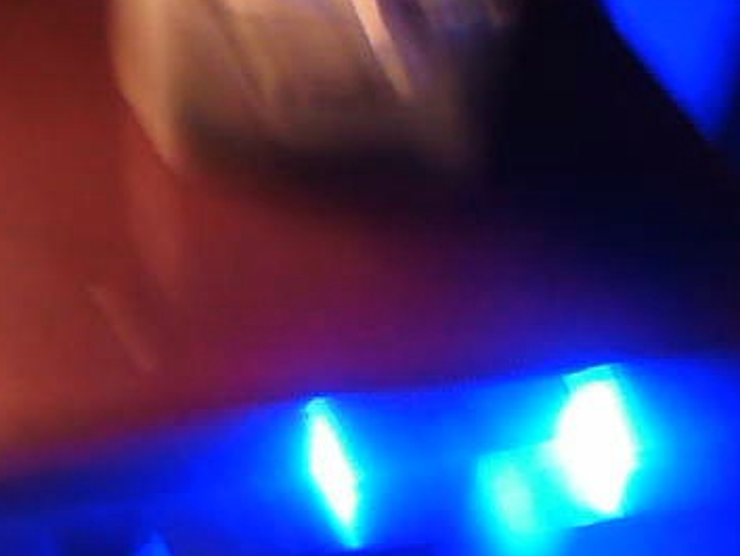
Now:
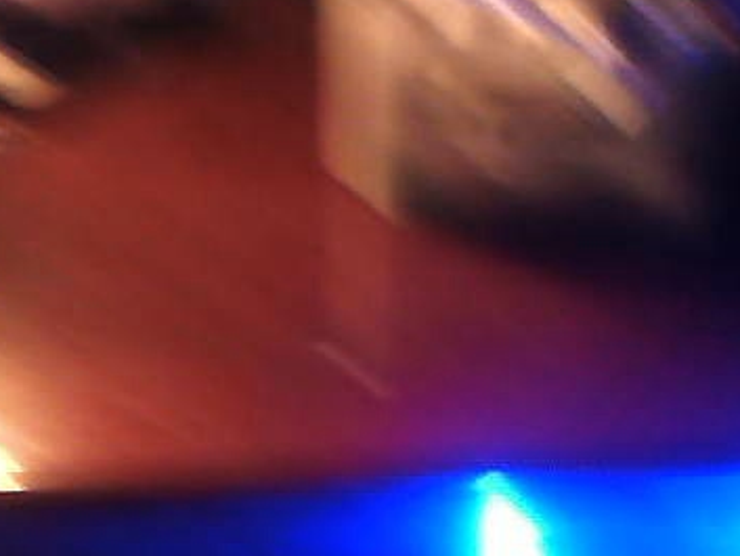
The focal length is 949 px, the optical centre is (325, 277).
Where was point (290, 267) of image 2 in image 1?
[72, 227]
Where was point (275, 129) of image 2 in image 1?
[59, 54]
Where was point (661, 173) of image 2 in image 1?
[440, 112]
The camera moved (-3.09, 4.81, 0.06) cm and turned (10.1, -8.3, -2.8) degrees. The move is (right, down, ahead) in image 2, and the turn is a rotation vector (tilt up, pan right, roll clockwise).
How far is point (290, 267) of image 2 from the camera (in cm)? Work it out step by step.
Same point in image 1: (72, 227)
Lens distortion: small
With the camera's turn undone = (72, 227) rotated by (-10.1, 8.3, 2.8) degrees = (213, 385)
Disparity in y = 385 - 267 = 118 px
Pixels from centre = 385 - 277 = 108 px
Depth = (focal length × move down - pixels from centre × move ahead) / disparity = (949 × 4.81 - 108 × 0.06) / 118 = (4564.69 - 6.48) / 118 = 4558.21 / 118 = 38.6 cm
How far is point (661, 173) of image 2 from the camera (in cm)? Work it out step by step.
Same point in image 1: (440, 112)
Lens distortion: small
With the camera's turn undone = (440, 112) rotated by (-10.1, 8.3, 2.8) degrees = (585, 288)
Disparity in y = 288 - 173 = 115 px
Pixels from centre = 288 - 277 = 11 px
Depth = (focal length × move down - pixels from centre × move ahead) / disparity = (949 × 4.81 - 11 × 0.06) / 115 = (4564.69 - 0.66) / 115 = 4564.03 / 115 = 39.7 cm
